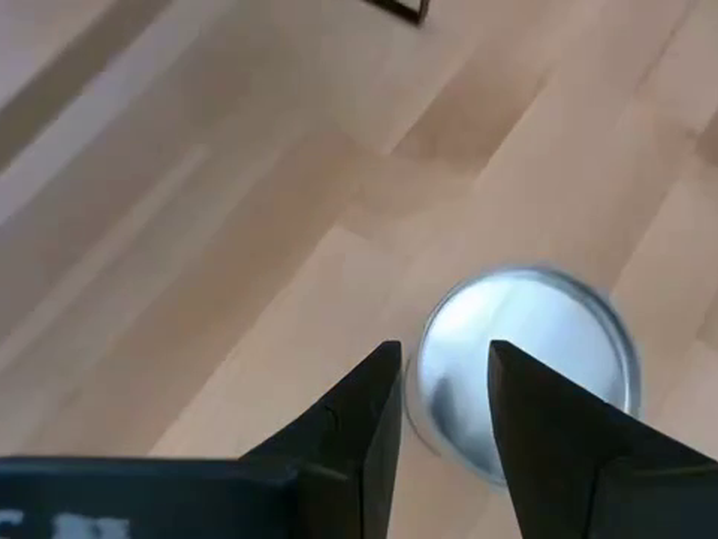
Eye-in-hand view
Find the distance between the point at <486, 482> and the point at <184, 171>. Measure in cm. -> about 22.4 cm
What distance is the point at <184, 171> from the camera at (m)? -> about 0.273 m
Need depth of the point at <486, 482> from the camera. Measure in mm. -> about 218 mm
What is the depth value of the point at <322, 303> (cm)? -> about 24.7 cm
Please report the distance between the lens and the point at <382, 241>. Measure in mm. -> about 257 mm
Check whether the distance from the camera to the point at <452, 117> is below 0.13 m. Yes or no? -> no
